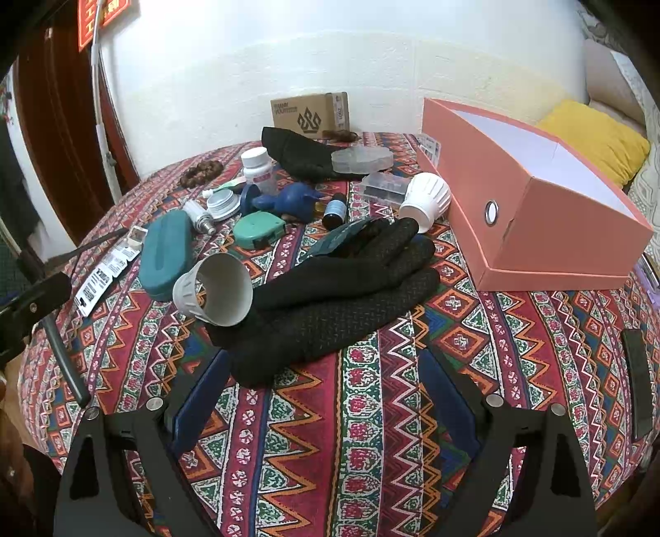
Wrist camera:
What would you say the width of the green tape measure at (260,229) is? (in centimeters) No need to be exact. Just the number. 6
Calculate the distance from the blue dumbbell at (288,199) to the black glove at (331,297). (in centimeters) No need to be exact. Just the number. 14
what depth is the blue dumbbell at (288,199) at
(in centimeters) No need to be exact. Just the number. 29
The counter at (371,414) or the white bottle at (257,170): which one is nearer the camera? counter
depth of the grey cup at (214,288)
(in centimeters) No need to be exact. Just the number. 21
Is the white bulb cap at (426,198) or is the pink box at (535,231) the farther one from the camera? white bulb cap
